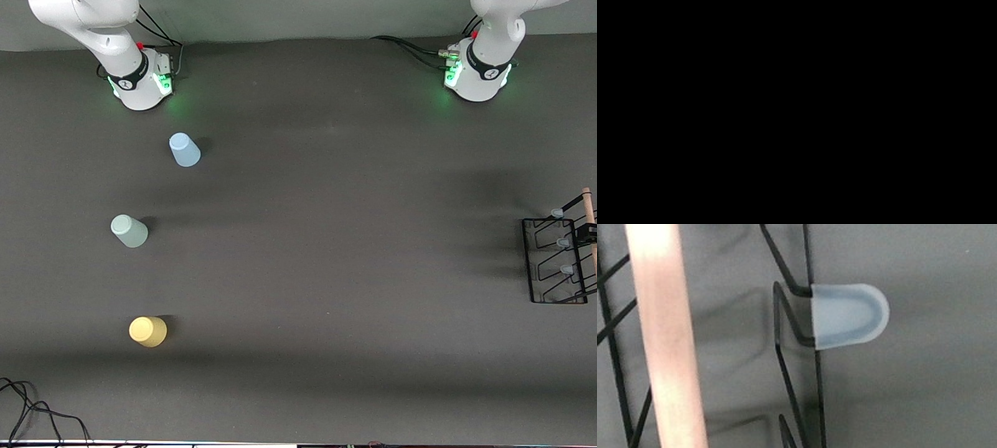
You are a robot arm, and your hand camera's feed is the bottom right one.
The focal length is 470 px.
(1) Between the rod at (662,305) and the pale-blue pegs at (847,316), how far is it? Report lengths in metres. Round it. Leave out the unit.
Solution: 0.06
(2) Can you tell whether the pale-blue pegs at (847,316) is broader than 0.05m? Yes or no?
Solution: No.
